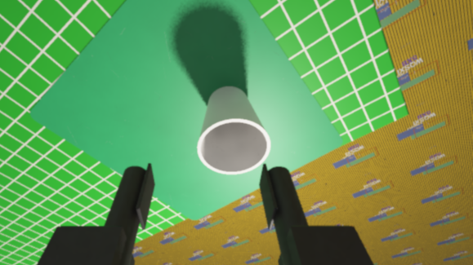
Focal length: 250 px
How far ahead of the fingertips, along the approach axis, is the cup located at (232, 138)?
5.9 inches or so.
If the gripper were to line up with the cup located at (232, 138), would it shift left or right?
It's right for the cup located at (232, 138).
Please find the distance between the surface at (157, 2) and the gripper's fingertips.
It measures 7.7 inches.
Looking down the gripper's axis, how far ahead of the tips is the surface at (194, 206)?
7.3 inches forward.
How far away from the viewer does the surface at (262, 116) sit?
It's about 12.6 inches away.
